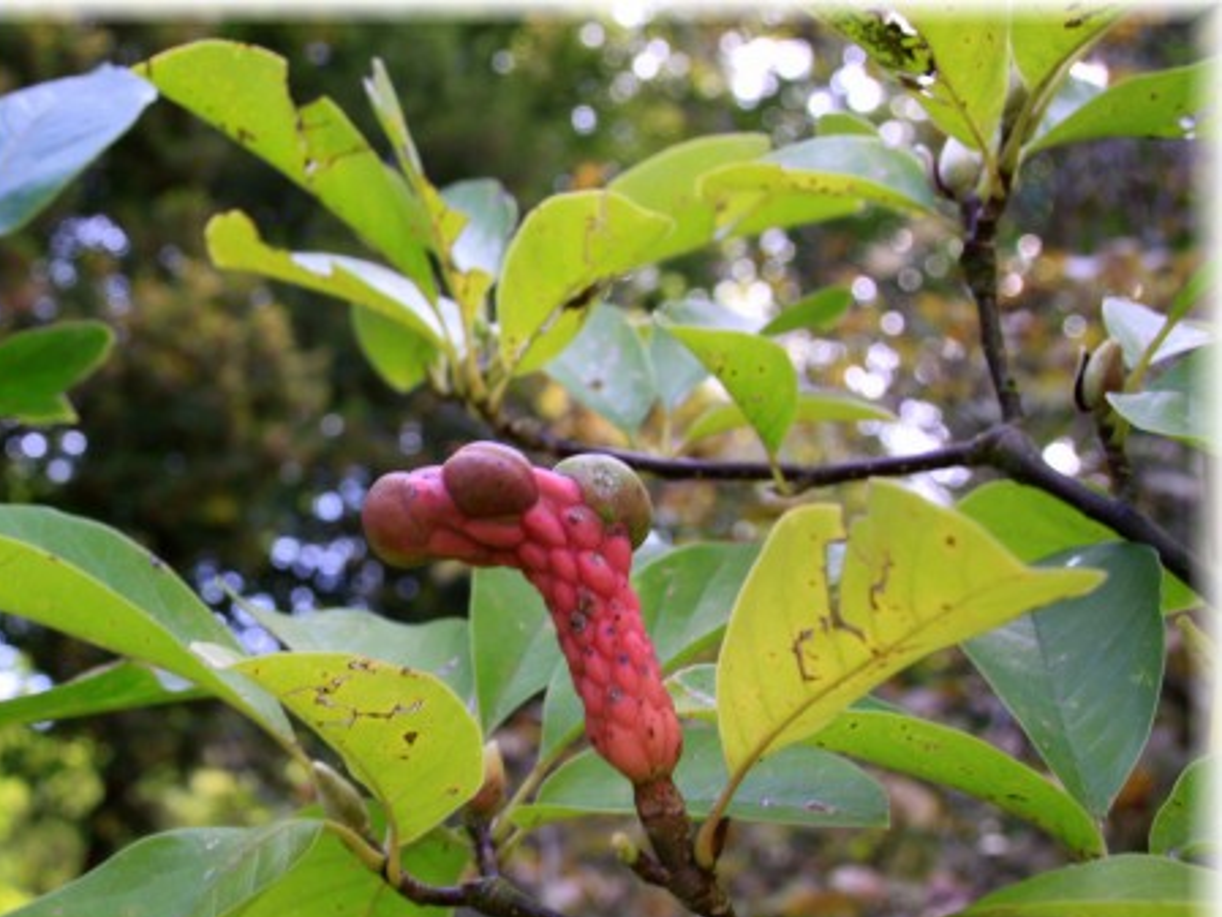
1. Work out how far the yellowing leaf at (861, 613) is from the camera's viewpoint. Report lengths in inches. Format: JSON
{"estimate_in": 12.8}
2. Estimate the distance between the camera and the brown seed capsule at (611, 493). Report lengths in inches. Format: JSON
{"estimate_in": 14.0}
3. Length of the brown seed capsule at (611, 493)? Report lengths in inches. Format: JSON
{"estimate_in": 0.6}
